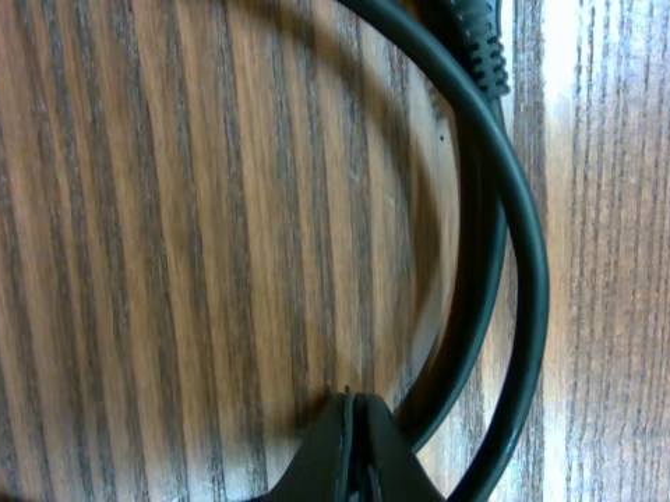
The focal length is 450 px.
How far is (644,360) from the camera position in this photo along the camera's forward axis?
0.109 meters

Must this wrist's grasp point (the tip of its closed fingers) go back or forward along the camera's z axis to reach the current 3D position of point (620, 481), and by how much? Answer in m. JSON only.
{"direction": "forward", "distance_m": 0.017}

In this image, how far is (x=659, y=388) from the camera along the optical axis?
0.110 m

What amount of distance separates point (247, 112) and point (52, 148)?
0.116 ft

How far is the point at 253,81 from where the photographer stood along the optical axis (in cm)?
8.7

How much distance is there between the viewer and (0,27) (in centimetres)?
8.0

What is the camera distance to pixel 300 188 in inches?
3.57

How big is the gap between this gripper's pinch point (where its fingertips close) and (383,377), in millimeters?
10

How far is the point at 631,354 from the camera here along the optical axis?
10.8cm

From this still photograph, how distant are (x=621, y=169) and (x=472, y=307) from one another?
0.159ft

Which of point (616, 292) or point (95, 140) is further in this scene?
point (616, 292)

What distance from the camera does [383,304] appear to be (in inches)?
3.79

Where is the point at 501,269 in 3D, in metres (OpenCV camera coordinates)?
(0.036, 0.004, 0.097)

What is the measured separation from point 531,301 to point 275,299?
0.053 meters

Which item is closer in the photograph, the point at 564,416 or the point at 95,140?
the point at 95,140

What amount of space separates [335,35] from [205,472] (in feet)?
0.303

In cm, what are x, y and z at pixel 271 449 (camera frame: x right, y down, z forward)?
(-1.3, 4.2, 9.7)

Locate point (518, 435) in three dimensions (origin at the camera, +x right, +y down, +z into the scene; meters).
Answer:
(0.041, 0.041, 0.098)

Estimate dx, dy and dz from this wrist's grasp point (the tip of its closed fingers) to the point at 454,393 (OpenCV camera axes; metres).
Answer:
(0.022, -0.003, 0.004)

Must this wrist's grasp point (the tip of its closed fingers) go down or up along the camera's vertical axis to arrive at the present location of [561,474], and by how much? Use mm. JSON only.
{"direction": "down", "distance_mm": 21}

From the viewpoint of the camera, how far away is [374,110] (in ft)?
0.298

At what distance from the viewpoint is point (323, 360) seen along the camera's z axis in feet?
0.315

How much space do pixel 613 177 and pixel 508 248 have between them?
31mm

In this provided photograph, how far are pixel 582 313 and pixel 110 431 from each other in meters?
0.106
